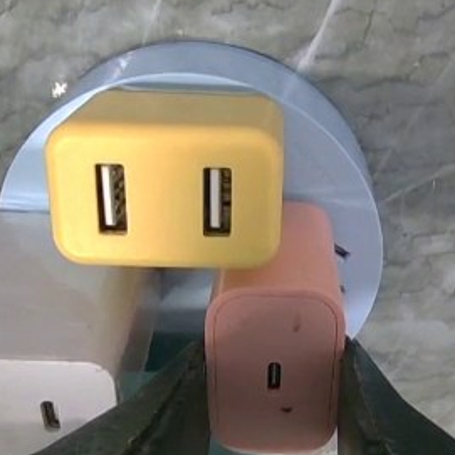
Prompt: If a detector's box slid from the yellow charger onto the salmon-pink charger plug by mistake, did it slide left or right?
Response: Right

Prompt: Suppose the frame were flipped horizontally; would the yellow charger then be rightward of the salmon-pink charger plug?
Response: Yes

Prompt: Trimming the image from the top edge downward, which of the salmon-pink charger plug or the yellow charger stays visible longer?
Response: The salmon-pink charger plug

